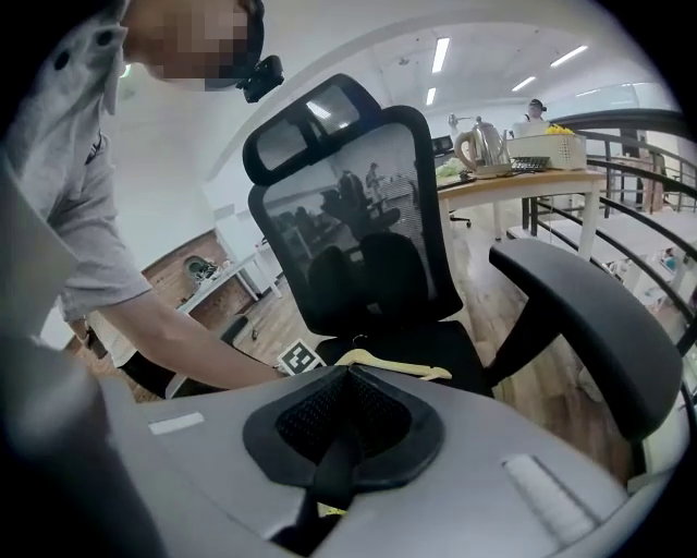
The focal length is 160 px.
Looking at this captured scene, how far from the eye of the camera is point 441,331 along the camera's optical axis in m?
0.414

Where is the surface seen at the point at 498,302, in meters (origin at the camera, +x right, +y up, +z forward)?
(0.986, -0.123, 0.864)

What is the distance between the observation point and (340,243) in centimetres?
41.5

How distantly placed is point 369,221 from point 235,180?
11.221 ft

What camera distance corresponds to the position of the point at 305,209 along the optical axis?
1.331 feet

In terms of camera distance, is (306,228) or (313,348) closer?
(306,228)

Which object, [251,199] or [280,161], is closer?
[280,161]

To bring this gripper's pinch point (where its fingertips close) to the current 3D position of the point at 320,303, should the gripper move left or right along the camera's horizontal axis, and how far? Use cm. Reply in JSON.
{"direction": "left", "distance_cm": 7.9}

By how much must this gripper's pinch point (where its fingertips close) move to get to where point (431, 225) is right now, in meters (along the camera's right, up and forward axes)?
(0.189, 0.182, 0.221)

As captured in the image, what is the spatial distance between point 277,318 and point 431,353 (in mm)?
1895

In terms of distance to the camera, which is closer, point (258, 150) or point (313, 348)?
point (258, 150)

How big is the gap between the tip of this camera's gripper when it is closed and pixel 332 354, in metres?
0.450

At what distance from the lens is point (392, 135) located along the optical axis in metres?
0.282

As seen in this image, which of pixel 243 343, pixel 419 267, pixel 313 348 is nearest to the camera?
pixel 419 267

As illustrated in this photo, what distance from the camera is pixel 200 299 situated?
1.415 m

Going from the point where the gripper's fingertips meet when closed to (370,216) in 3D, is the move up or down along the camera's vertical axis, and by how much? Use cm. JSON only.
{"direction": "up", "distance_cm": 21.1}

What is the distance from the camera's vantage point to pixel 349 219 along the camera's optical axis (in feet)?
1.266

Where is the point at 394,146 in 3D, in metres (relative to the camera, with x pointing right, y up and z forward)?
(0.101, 0.299, 0.292)

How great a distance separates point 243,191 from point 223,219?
0.790 meters

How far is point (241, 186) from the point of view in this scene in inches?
98.29

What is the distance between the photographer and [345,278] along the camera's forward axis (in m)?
0.447

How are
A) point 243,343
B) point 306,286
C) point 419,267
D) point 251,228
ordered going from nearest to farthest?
point 419,267 → point 306,286 → point 243,343 → point 251,228

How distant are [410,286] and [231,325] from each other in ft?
1.443

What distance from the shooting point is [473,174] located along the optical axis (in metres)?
0.485

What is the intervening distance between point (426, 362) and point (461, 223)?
2406 mm

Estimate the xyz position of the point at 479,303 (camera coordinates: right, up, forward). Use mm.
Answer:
(880, -132, 933)

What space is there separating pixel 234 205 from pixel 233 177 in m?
0.603
